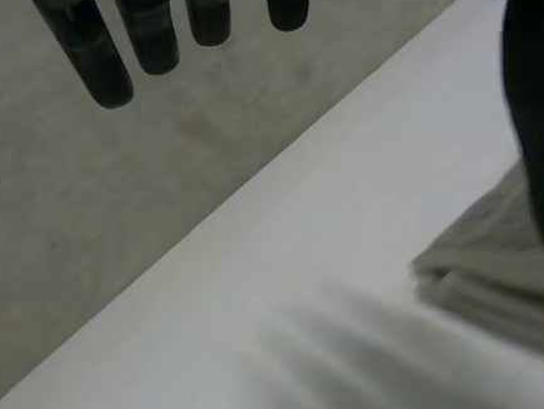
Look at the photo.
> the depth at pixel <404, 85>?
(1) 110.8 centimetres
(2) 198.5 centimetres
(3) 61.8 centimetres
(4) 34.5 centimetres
3
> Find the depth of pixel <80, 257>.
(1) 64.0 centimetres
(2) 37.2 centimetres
1
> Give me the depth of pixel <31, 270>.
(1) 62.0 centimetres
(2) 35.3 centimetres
1
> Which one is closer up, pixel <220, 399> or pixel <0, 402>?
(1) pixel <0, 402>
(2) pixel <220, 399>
2
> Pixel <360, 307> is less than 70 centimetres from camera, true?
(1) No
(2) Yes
2
